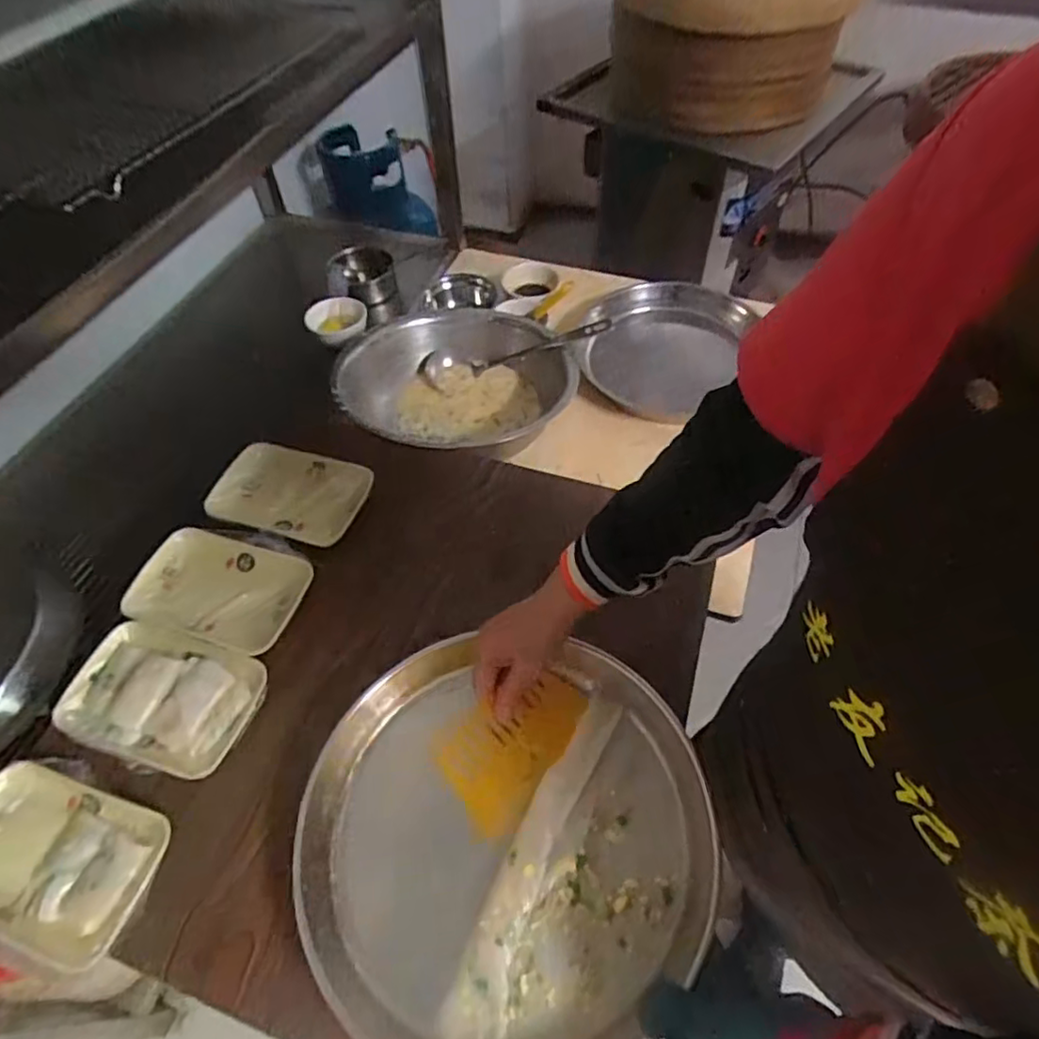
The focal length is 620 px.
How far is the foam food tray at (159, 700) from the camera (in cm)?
61.4
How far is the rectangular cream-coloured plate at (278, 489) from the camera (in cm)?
76.0
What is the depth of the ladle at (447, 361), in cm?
102.1
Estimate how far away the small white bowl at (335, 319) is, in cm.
113.4
